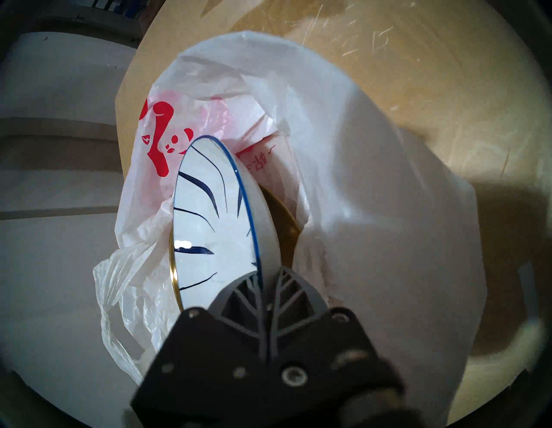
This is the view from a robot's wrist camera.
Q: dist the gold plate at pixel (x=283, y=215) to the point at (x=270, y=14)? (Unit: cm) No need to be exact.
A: 21 cm
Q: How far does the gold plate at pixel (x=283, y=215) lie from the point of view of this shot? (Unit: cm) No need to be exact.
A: 17 cm
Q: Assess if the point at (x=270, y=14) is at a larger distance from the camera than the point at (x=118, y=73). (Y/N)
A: N
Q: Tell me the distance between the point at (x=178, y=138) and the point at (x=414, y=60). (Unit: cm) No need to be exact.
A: 22 cm
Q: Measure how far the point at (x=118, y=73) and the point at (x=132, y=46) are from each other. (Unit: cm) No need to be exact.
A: 122 cm
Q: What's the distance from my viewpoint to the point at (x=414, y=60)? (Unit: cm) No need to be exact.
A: 12 cm
